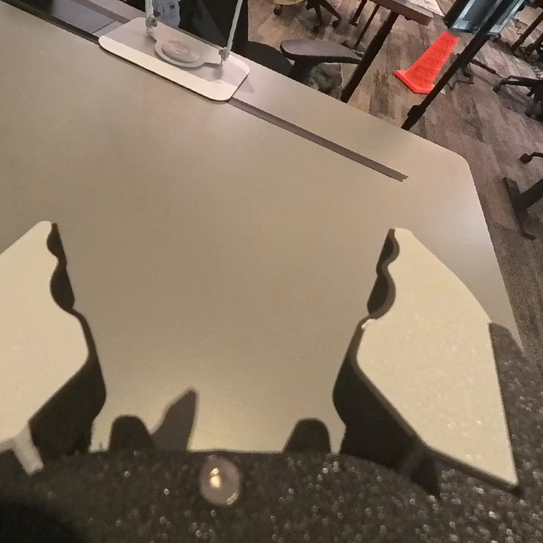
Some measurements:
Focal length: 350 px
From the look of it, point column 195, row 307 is 31.4 cm from the camera.
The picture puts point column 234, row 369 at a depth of 30.0 cm.
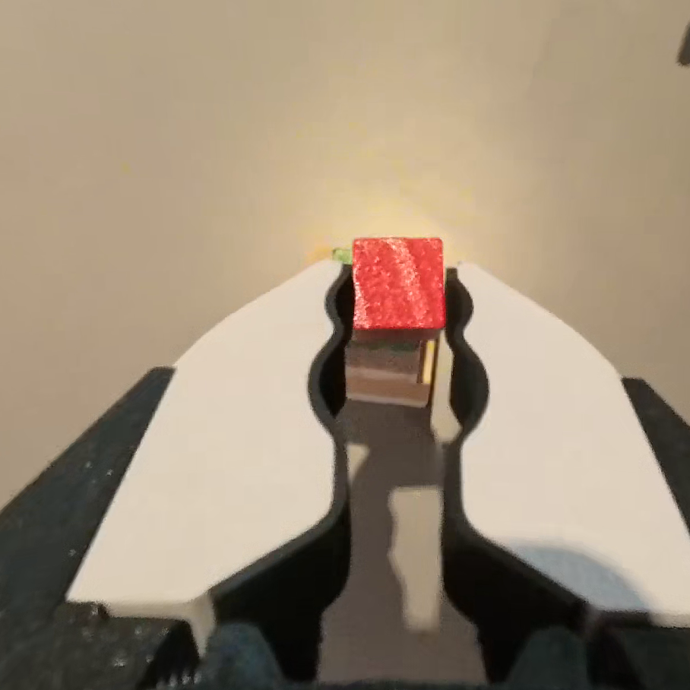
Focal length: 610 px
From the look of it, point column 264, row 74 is 30.7 cm from the camera.
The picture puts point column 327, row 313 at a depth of 10.8 cm.
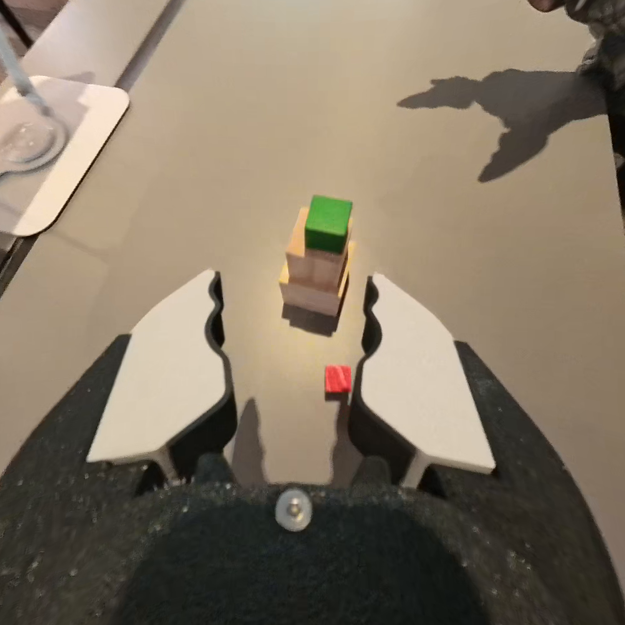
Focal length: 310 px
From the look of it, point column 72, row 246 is 30.4 cm from the camera.
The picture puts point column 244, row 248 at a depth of 30.6 cm.
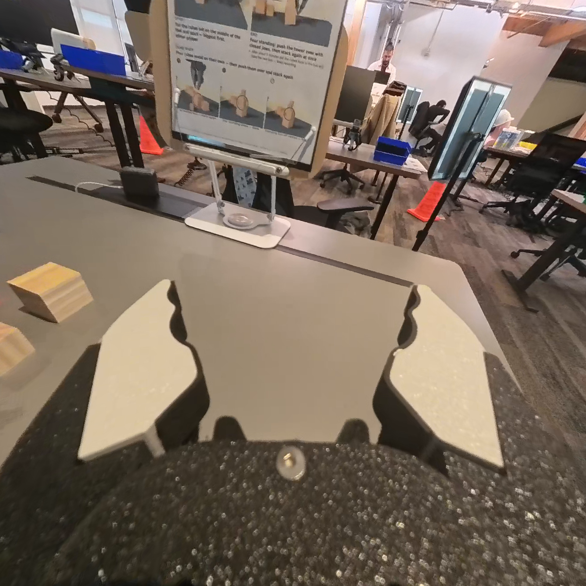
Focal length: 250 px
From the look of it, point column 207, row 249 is 50.6 cm from the camera.
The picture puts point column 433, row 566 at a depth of 3.8 cm.
